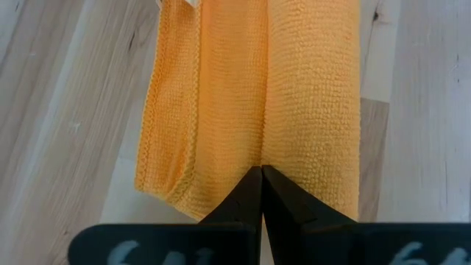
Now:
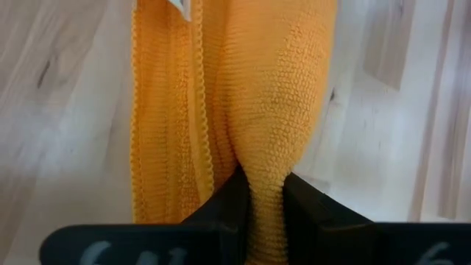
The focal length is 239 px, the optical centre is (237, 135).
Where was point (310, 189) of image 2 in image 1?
on the gripper
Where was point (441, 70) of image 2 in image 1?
out of view
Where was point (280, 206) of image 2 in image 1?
on the gripper
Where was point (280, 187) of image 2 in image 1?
on the gripper
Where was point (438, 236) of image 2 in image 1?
on the gripper
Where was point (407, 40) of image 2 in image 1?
out of view
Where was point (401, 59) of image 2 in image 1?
out of view
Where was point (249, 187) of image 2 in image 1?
on the gripper
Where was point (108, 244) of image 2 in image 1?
on the gripper
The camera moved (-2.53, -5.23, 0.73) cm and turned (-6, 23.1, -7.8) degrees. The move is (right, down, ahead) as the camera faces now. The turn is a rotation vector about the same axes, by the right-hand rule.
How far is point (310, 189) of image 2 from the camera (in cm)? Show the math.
Same point in image 1: it moves with the camera, so can't triangulate
Depth by eye ~ 7.8 cm
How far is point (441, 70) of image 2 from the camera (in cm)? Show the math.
Same point in image 1: out of view, so can't triangulate
Depth by eye ~ 18.4 cm
